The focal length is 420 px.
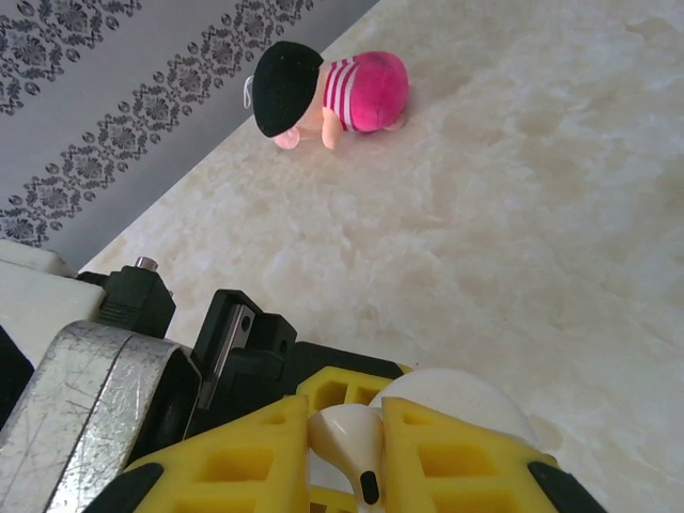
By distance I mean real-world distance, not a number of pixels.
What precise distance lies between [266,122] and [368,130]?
0.115m

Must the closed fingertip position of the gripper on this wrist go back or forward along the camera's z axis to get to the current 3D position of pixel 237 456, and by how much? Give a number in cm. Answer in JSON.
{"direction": "back", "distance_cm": 2.2}

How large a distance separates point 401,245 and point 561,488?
0.330 metres

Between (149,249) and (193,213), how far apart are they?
2.87 inches

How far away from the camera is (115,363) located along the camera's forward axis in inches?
3.11

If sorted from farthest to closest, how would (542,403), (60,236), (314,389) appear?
1. (60,236)
2. (542,403)
3. (314,389)

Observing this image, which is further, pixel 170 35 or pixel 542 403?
pixel 170 35

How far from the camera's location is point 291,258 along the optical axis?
1.404 feet

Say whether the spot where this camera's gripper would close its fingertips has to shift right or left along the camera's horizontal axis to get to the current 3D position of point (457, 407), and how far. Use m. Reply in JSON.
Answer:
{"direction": "right", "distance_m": 0.030}

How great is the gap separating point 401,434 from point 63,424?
0.198 ft

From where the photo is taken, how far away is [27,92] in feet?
1.560

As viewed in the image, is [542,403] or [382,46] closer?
[542,403]

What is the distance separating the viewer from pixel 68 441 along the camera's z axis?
74mm

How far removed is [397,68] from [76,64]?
376mm

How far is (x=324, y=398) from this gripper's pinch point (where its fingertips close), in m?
0.044

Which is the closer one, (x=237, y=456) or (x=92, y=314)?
(x=237, y=456)

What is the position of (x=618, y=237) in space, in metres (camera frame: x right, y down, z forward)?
(0.206, -0.017, 0.311)

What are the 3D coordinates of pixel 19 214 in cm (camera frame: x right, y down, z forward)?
(-41.3, -6.0, 53.3)

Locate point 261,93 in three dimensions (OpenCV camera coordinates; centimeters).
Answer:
(-9.0, -18.5, 46.3)

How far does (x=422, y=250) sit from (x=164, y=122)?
42.4cm

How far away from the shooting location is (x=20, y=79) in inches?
18.38

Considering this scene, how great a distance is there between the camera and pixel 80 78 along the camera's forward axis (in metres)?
0.499

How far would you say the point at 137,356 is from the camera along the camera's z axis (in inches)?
3.17

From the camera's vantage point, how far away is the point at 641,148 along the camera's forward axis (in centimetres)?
34.0

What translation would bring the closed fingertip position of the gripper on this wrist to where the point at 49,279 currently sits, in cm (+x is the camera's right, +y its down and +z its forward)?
(-6.7, -3.1, 0.1)

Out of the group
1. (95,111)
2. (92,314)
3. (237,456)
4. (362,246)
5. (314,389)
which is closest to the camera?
(237,456)

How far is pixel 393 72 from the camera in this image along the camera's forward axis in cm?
43.2
